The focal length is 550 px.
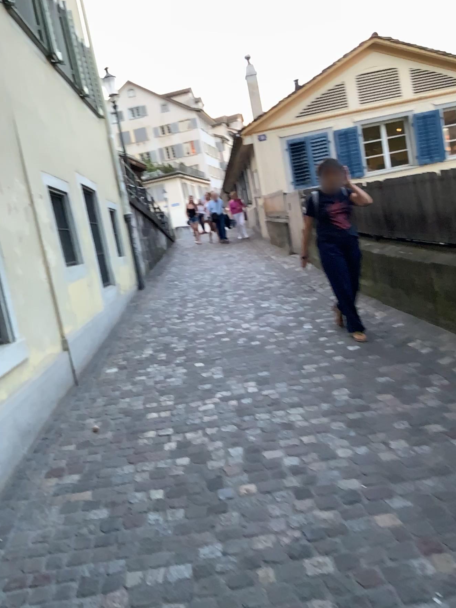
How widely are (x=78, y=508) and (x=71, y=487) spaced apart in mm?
229

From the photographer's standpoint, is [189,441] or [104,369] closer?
[189,441]

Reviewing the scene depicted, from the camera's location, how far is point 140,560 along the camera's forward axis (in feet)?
7.24

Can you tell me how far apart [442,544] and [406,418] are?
3.64ft

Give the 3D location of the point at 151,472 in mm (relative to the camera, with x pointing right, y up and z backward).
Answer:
(-402, -880, -2904)

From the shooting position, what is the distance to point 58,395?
13.9 feet

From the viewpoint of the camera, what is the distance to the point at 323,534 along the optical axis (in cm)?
221

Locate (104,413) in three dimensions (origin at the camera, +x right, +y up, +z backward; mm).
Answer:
(-855, -758, -3843)

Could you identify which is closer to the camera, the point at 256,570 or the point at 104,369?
the point at 256,570

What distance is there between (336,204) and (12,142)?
2.73 meters

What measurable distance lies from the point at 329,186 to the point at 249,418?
224 centimetres

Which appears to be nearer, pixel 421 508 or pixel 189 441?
pixel 421 508

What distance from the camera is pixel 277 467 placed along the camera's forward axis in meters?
2.79

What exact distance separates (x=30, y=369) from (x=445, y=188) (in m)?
3.38

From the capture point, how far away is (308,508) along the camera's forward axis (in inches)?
94.5

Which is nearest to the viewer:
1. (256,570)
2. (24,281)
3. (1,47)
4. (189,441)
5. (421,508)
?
(256,570)

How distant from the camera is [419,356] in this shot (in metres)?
4.10

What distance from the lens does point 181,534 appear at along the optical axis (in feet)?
7.68

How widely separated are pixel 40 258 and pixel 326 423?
8.91 feet

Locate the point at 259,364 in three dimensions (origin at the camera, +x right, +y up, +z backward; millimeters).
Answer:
(255, -489, -4491)

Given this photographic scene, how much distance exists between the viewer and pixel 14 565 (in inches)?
89.5

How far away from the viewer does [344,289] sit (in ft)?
16.0

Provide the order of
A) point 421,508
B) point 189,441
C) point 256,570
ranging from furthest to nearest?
point 189,441
point 421,508
point 256,570
